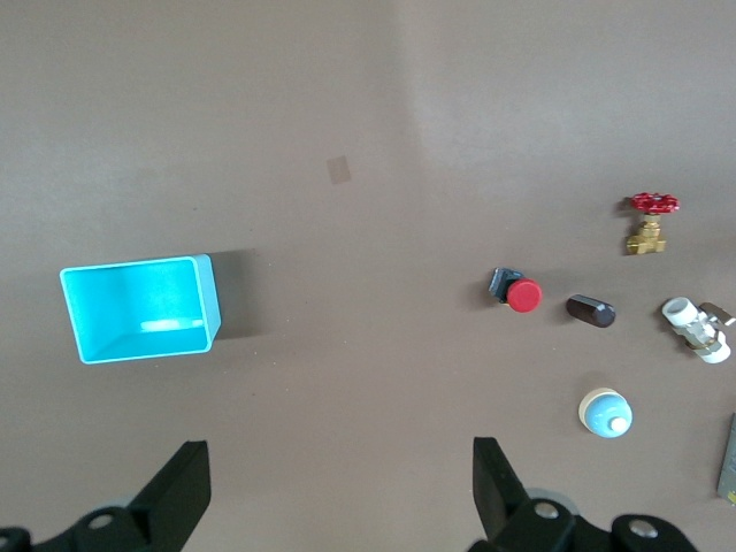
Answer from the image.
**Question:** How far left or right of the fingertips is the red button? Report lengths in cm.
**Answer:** right by 18.1 cm

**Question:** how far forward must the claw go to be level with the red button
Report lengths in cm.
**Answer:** 33.5 cm

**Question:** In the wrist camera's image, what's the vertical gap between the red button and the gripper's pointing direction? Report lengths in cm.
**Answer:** up by 2.0 cm

